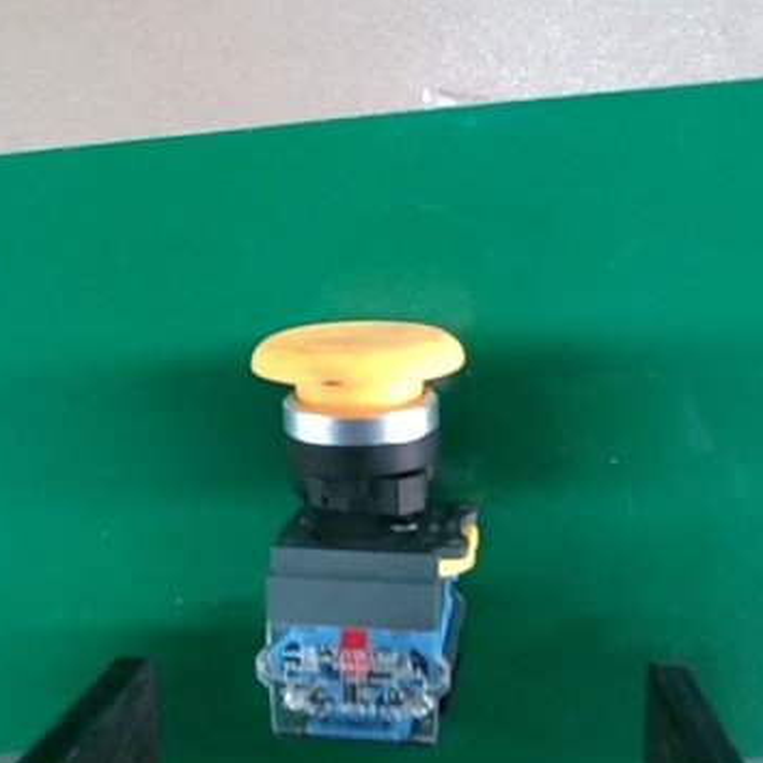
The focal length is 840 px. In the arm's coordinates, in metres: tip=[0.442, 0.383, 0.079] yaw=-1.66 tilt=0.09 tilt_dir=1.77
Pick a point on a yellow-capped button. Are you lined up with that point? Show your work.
Yellow-capped button: at (356, 509)
Where the gripper would land: (409, 684)
Error right in the image ≈ -0.007 m
Error up in the image ≈ 0.038 m
Image right, in the arm's axes = (cos(yaw), sin(yaw)) = (cos(-1.66), sin(-1.66)) = (-0.089, -0.996)
Image up, in the arm's axes = (-sin(yaw), cos(yaw)) = (0.996, -0.089)
Move = error right × image right + error up × image up = -0.007 × (-0.089, -0.996) + 0.038 × (0.996, -0.089) = (0.038, 0.004) m
New position = tip + move = (0.442, 0.383) + (0.038, 0.004) = (0.480, 0.387) m
Length of the move = √(0.038² + 0.004²) = 0.038 m
Lined up (within 0.02 m)? 0.038 ≥ 0.02, so no
